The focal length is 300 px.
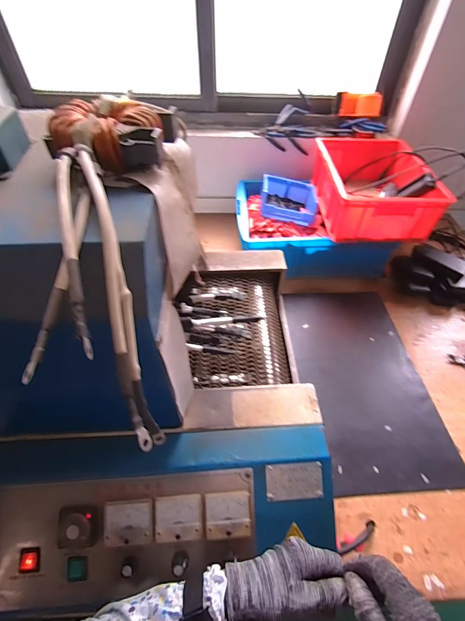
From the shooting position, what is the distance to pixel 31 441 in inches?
18.16

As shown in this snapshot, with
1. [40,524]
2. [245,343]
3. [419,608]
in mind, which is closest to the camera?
[419,608]

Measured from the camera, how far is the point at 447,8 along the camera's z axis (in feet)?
2.680

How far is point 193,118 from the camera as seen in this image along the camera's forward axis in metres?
1.061

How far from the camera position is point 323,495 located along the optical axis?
0.429 meters

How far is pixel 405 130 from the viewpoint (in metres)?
1.017

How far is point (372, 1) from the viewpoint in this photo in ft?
3.041

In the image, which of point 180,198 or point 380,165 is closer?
point 180,198

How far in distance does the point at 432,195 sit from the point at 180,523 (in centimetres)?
96.2

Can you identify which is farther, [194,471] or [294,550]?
[194,471]

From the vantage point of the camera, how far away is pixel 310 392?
503mm

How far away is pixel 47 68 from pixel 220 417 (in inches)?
48.21

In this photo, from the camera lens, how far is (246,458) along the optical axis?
17.20 inches

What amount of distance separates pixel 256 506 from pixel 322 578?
4.85 inches

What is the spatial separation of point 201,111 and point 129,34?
35.6 cm

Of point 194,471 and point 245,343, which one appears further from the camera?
point 245,343

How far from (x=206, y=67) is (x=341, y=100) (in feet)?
1.524

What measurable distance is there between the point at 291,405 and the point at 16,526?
42.2cm

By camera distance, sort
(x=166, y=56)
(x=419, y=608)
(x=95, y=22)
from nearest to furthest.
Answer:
(x=419, y=608) → (x=95, y=22) → (x=166, y=56)

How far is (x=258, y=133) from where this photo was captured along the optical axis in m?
1.043

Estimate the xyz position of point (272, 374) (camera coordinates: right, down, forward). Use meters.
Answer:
(0.079, 0.123, 0.574)

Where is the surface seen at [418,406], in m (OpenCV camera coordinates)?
(0.456, 0.235, 0.719)

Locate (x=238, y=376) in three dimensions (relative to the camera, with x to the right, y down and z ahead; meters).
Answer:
(0.013, 0.124, 0.558)
